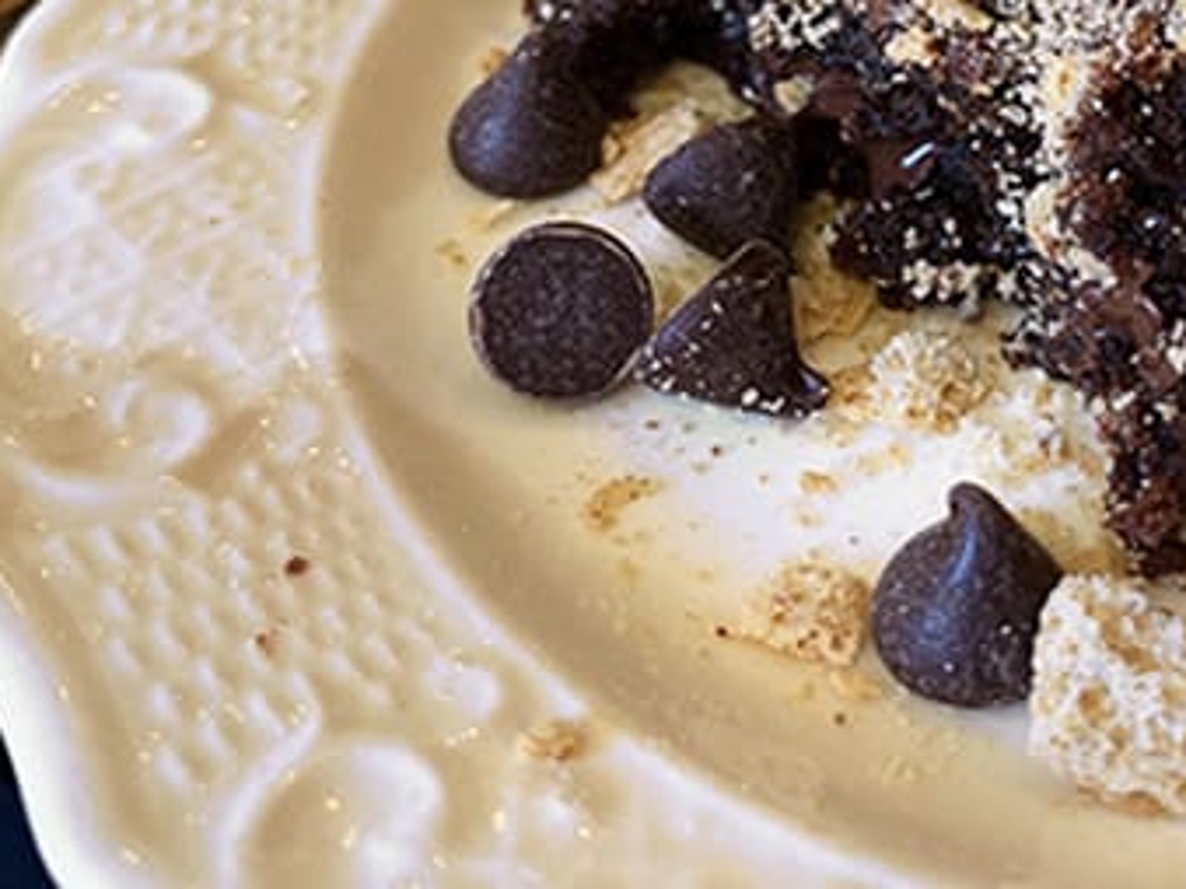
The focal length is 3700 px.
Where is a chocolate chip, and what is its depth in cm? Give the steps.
Location: (963, 603)
Edge pixels: (939, 701), (991, 495)
Size in the image = sqrt((991 - 939)^2 + (701 - 495)^2) = 212 px
Actual size ≈ 1.3 cm
Depth = focal length * actual size / size in the image = 3700 * 1.3 / 212 = 22.7 cm
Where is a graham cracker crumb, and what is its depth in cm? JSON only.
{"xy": [1131, 701], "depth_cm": 21.8}
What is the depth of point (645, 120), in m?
0.269
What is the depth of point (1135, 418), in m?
0.232
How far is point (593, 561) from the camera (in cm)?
23.4
